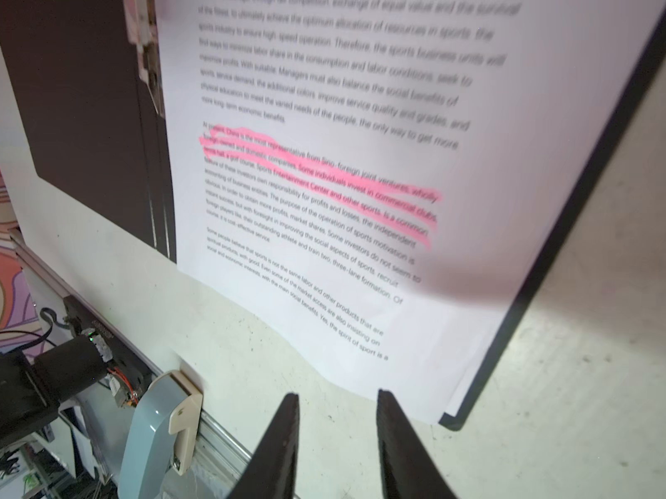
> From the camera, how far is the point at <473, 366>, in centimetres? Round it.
That's 13 centimetres.
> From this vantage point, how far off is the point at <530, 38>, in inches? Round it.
Estimated at 3 inches.
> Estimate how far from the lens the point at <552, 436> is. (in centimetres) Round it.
Looks like 12 centimetres.
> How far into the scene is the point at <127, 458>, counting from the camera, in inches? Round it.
The camera is 11 inches from the point at <127, 458>.
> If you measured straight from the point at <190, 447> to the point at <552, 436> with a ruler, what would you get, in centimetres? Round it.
Best guess: 36 centimetres.
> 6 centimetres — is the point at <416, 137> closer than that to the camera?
No
